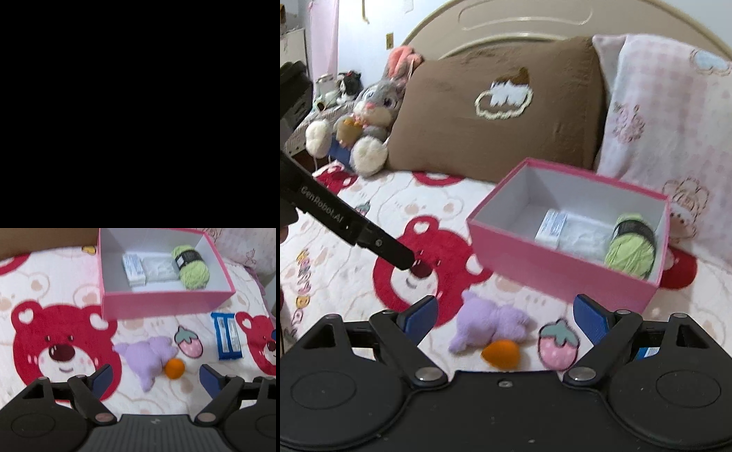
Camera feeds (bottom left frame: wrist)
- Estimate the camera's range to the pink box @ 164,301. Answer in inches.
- Around 12.9 in.
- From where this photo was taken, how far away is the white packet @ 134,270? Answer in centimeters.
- I'd estimate 39.7 cm.
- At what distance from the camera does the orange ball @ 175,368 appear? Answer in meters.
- Roughly 0.336 m.
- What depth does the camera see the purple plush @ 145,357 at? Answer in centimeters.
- I'd say 33.1 cm.
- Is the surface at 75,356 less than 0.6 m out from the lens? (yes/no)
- yes
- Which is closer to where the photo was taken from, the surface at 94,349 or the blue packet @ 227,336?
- The surface at 94,349 sits closer.
